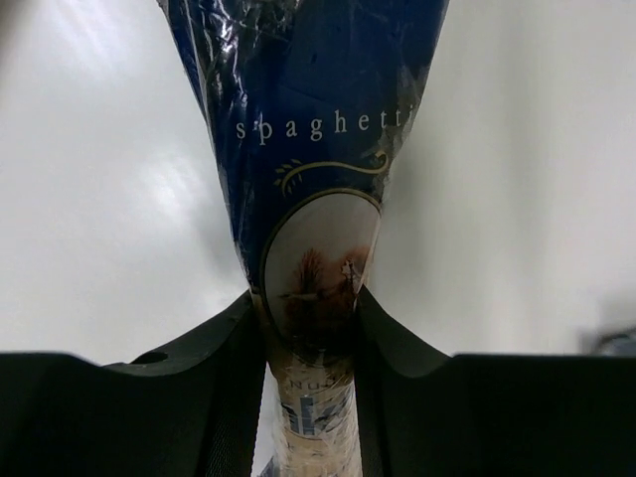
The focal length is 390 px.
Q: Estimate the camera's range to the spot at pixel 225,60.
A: 0.079 m.
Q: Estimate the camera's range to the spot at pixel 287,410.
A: 0.137 m.
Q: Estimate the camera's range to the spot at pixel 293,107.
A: 0.083 m.
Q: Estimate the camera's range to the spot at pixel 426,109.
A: 0.138 m.
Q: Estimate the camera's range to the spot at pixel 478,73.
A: 0.132 m.
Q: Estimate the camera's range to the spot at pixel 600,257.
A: 0.179 m.
